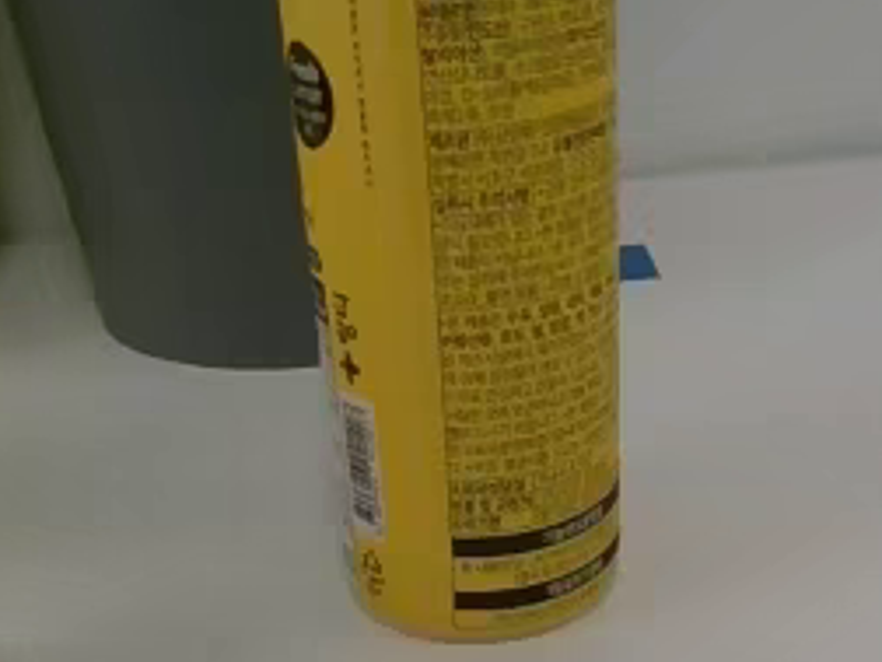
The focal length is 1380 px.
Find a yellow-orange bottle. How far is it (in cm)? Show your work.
Position in the image: (449, 110)
Endpoints: (284, 66), (613, 60)
Apparent size = sqrt((613 - 284)^2 + (66 - 60)^2) = 329 px
Actual size ≈ 6.0 cm
Distance = focal length * actual size / apparent size = 1380 * 6.0 / 329 = 25.2 cm
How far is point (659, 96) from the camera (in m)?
0.57
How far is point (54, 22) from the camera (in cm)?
40.2
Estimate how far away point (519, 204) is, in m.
0.25
